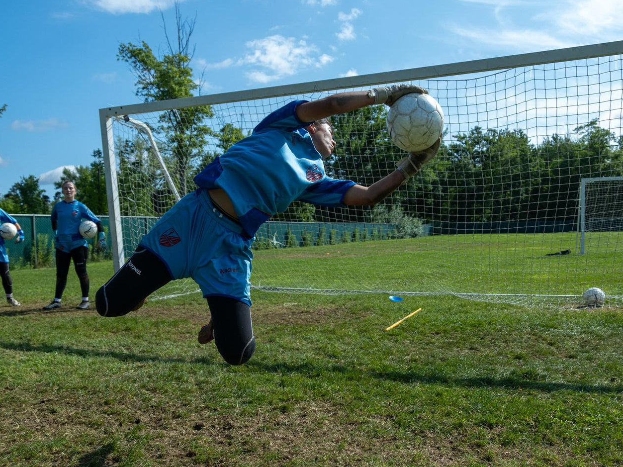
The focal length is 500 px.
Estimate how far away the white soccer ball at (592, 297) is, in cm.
746.1
